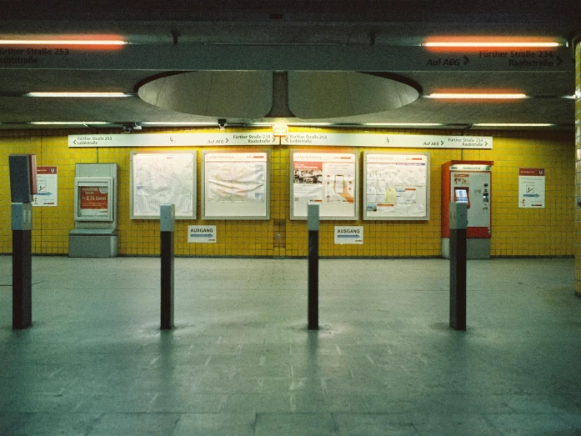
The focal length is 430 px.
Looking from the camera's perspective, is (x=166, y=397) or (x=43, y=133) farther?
(x=43, y=133)

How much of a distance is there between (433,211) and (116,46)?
854cm

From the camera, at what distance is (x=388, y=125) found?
10889mm

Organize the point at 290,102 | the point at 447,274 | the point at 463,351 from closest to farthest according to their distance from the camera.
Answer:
the point at 463,351, the point at 447,274, the point at 290,102

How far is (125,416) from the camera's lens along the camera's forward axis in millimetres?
2238

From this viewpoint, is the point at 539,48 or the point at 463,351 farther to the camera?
the point at 539,48

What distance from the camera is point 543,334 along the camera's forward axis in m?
3.96

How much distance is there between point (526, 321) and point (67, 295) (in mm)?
5554

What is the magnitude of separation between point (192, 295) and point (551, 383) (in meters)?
4.27

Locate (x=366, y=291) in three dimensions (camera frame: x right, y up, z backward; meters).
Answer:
(1.10, -1.07, -6.30)

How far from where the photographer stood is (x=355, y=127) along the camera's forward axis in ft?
35.9

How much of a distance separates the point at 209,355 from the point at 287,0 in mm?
4204

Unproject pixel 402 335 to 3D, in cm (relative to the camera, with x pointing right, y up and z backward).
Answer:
(101, -106, -392)

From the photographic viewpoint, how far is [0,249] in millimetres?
11422

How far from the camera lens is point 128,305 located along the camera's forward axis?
5153mm

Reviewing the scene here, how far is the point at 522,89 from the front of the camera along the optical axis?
7.81 meters

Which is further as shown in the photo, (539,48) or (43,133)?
(43,133)

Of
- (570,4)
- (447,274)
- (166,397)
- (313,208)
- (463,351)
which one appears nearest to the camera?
(166,397)

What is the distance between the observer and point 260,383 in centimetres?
273

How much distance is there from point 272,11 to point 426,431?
4.83m

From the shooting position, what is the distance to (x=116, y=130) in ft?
36.9

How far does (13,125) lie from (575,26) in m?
12.0

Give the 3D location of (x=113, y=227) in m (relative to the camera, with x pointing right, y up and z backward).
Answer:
(-4.57, -0.24, -11.02)
